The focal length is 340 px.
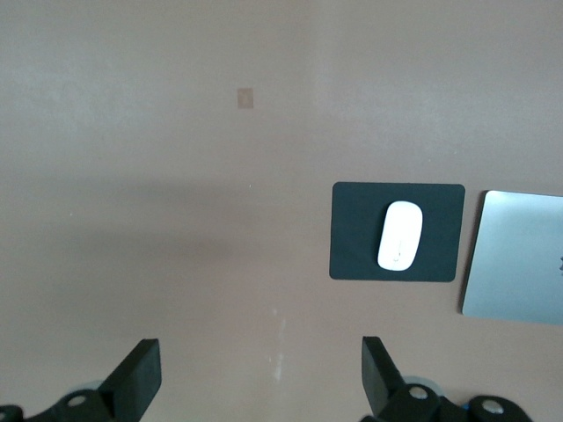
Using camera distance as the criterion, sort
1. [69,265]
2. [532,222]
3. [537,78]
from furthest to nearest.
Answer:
1. [69,265]
2. [532,222]
3. [537,78]

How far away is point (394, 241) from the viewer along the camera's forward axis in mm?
541

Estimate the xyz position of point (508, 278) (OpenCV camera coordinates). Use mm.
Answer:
(368, 104, 554)

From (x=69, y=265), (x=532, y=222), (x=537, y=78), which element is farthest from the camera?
(x=69, y=265)

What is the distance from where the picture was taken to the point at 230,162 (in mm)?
537

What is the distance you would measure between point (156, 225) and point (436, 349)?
1.718ft

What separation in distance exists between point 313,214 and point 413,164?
174 millimetres

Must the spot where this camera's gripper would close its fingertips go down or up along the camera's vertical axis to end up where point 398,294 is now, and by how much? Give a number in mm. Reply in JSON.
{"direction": "down", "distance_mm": 71}

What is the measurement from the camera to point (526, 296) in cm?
55.9

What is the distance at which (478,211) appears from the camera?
1.768 ft

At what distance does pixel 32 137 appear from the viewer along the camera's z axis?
540 mm

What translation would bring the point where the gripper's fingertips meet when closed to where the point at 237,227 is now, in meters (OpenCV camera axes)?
(-0.067, -0.042, 0.393)

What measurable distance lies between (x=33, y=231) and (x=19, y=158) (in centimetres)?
12.2

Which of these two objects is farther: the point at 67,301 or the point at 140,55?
the point at 67,301

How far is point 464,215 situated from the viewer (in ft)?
1.776

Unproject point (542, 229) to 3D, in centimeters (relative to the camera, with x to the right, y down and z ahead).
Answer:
(41.0, 2.3, 53.7)

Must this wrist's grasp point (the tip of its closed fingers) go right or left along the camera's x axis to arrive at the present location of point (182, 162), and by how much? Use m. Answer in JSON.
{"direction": "left", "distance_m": 0.151}

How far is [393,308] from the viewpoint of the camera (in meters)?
0.576

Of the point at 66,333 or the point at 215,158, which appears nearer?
the point at 215,158

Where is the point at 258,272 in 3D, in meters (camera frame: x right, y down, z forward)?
(-0.044, 0.096, 0.571)

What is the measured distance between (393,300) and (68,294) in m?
0.563

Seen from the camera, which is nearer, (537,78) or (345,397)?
(537,78)

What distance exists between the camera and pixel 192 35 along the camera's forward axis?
50.2cm

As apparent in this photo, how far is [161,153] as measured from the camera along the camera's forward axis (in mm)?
538

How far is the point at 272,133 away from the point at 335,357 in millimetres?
399

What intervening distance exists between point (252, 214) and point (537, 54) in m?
0.482

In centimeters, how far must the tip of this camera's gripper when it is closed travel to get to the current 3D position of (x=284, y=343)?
46.2
